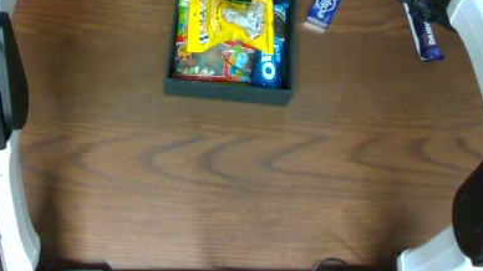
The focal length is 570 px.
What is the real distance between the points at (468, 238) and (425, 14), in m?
0.34
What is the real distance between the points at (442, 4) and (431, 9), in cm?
16.6
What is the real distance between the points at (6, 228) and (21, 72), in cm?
18.2
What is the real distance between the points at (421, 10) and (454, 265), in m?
0.33
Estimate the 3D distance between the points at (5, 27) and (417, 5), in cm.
50.8
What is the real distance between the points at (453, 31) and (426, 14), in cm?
4.9
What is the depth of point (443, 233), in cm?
57.9
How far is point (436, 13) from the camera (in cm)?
73.5
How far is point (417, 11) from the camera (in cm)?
74.5
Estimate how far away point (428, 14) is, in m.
0.74
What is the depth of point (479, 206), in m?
0.47
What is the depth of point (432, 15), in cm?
73.6
